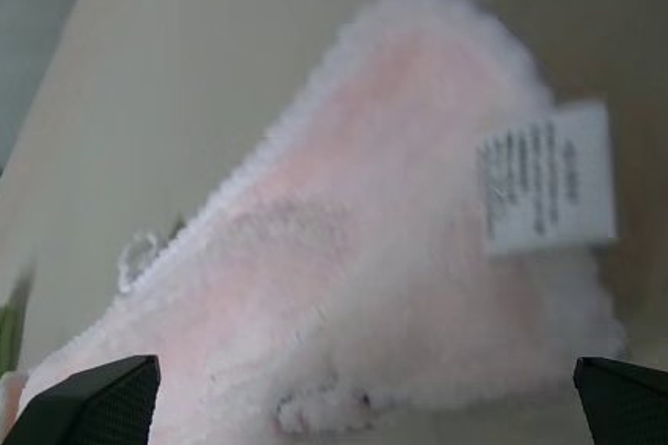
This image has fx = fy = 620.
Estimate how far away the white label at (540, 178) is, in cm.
10.6
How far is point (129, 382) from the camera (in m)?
0.088
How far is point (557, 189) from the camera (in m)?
0.101
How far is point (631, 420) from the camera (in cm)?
8.7
